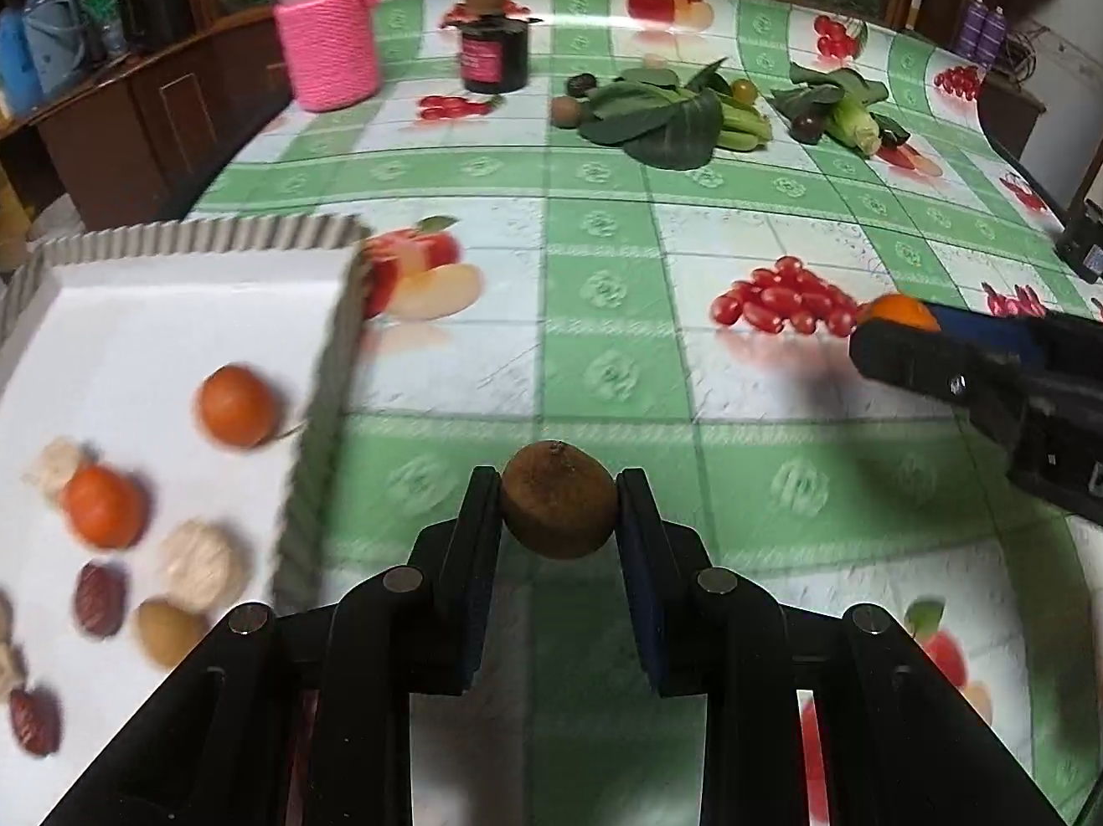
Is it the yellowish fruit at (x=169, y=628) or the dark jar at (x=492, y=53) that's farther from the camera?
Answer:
That's the dark jar.
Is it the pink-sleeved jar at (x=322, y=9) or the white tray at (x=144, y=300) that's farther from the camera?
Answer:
That's the pink-sleeved jar.
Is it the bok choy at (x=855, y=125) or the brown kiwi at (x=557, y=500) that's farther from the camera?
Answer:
That's the bok choy.
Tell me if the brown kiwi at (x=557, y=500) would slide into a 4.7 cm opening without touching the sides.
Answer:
yes
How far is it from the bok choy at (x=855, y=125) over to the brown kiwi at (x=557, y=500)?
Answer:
Roughly 39.0 cm in a straight line.
